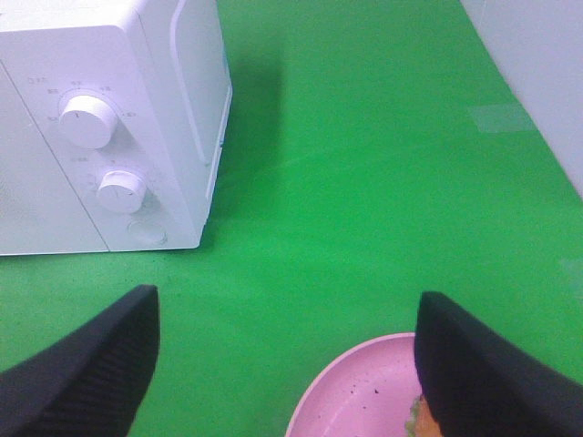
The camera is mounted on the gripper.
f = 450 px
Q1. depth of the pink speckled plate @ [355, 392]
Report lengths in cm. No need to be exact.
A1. Somewhere near 36 centimetres.

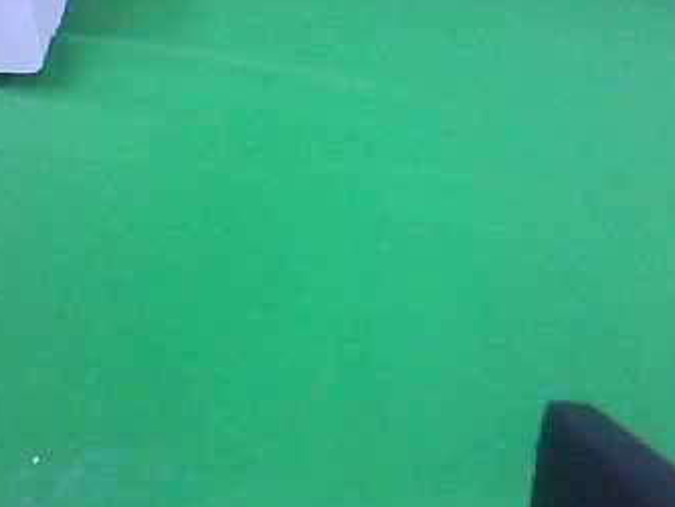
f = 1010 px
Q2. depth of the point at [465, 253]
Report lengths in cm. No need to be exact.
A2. Somewhere near 47 centimetres.

